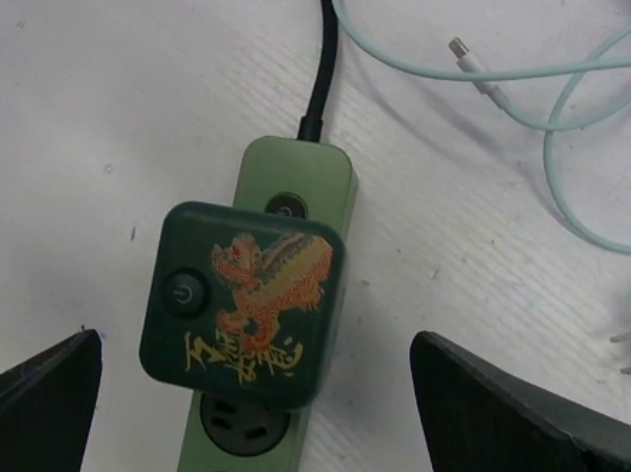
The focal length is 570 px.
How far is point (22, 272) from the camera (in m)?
0.284
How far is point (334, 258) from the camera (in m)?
0.160
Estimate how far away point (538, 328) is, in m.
0.229
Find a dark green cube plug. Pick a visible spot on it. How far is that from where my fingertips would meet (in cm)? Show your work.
Where the fingertips would meet: pixel (255, 347), depth: about 14.9 cm
Dark green cube plug: pixel (246, 291), depth: about 16.4 cm
Ahead = object depth - fingertip depth = 16.4 - 14.9 = 1.5 cm
Right of the fingertips: about -0.3 cm
Down from the fingertips: about -1.4 cm
Distance = sqrt(ahead^2 + right^2 + down^2) = sqrt(1.5^2 + (-0.3)^2 + (-1.4)^2) = 2.1 cm
